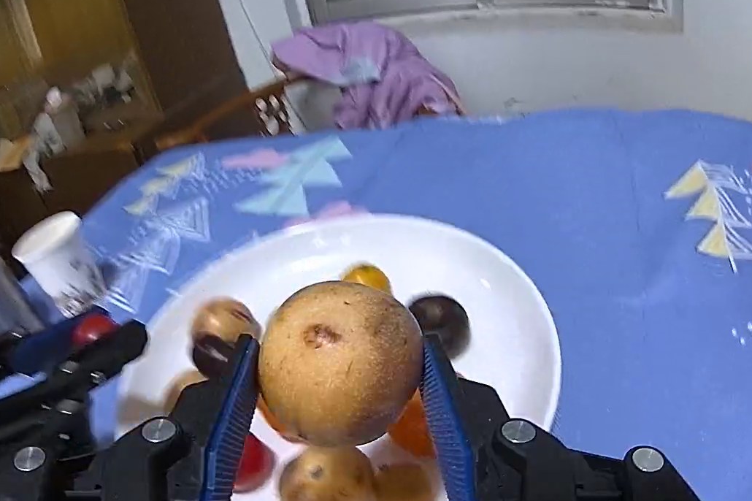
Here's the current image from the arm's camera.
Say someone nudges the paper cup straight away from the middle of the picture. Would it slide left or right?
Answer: left
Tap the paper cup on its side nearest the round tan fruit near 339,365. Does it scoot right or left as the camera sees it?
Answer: left
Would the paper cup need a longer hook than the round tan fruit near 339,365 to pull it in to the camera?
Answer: yes
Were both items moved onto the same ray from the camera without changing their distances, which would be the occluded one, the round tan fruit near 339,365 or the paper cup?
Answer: the paper cup
